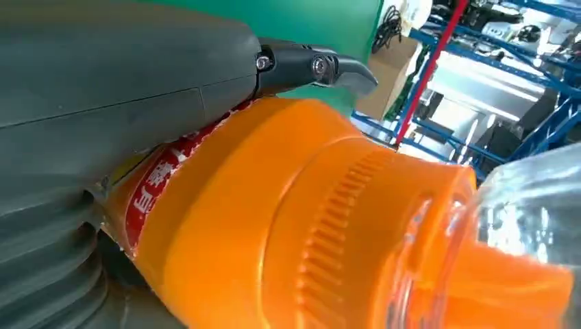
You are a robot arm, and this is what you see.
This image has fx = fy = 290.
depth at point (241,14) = 32.6 cm
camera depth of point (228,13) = 30.9 cm
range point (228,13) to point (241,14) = 2.1 cm
